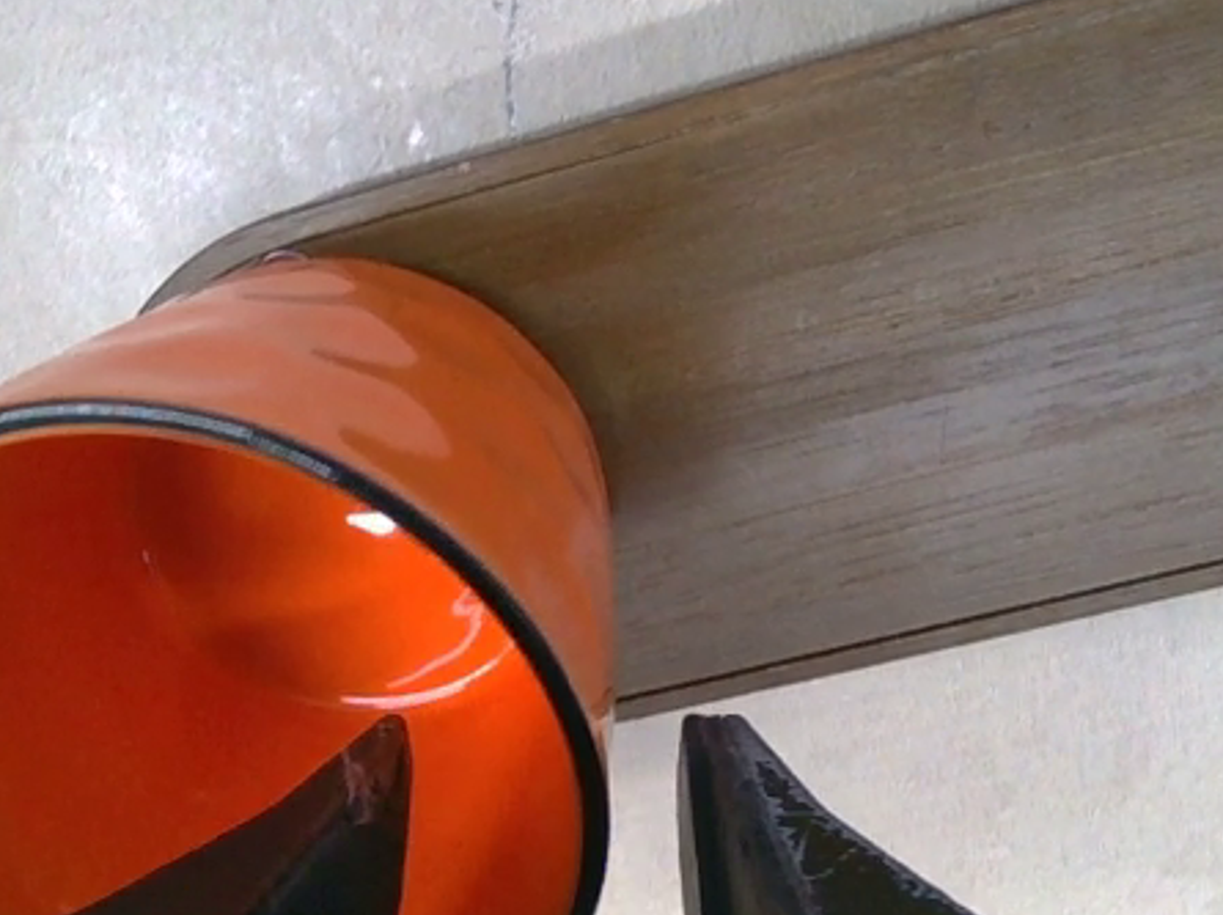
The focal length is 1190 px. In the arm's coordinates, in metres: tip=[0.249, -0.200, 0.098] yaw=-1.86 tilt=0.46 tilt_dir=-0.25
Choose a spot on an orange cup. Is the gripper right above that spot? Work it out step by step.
Orange cup: at (245, 534)
Going straight down, the gripper lands at: (568, 743)
Offset right in the picture ≈ -0.057 m
Offset up in the picture ≈ 0.007 m
Picture right, in the arm's axes = (cos(yaw), sin(yaw)) = (cos(-1.86), sin(-1.86)) = (-0.285, -0.958)
Picture up, in the arm's axes = (-sin(yaw), cos(yaw)) = (0.958, -0.285)
Move = offset right · picture right + offset up · picture up = -0.057 · (-0.285, -0.958) + 0.007 · (0.958, -0.285) = (0.023, 0.053) m
New position = tip + move = (0.249, -0.200) + (0.023, 0.053) = (0.272, -0.147) m
Length of the move = √(0.023² + 0.053²) = 0.058 m
Lined up (within 0.02 m)? 0.058 ≥ 0.02, so no
